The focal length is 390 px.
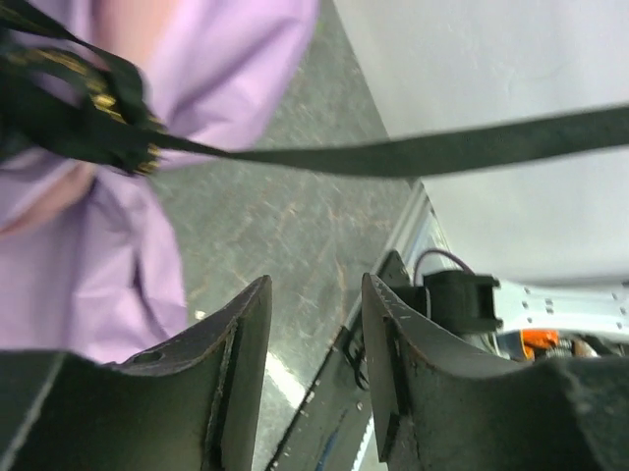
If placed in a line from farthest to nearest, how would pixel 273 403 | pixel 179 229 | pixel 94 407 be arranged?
pixel 273 403 > pixel 179 229 > pixel 94 407

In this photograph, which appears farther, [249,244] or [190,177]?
[249,244]

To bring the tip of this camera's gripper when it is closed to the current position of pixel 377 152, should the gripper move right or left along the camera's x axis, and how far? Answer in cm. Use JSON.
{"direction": "right", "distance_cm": 3.1}

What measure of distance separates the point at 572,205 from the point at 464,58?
312 millimetres

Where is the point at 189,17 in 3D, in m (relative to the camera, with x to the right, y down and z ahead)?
(-0.071, -0.119, 0.206)

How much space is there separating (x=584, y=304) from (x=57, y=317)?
0.503m

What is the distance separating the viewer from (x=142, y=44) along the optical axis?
0.195 m

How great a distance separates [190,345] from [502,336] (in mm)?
941

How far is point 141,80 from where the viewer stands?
186 millimetres

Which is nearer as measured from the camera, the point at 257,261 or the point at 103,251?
the point at 103,251

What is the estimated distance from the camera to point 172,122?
0.233m

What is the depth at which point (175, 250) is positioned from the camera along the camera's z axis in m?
0.241

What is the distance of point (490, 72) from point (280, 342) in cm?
50.2

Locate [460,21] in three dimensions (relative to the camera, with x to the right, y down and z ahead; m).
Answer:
(0.204, -0.314, 0.552)

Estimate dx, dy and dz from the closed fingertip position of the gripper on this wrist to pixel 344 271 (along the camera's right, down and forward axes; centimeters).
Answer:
(3.2, 2.5, 33.6)

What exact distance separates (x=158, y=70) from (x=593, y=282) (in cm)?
82.5

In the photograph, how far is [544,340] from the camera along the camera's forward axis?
843 millimetres

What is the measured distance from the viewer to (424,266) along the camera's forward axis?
687mm

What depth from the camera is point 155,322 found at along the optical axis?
8.76 inches

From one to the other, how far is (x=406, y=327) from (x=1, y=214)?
18.9 cm

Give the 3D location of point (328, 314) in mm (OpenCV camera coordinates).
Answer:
(10, 90, 446)

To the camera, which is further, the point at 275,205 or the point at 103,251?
the point at 275,205

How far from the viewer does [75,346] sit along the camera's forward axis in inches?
7.05

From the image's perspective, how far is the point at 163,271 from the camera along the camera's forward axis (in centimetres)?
23.0

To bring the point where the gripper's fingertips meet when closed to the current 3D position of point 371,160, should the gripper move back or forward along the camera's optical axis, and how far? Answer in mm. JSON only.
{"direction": "forward", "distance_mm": 47}

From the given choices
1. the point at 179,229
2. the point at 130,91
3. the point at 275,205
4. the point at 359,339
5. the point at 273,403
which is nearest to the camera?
the point at 130,91

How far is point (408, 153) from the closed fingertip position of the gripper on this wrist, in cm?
8.9
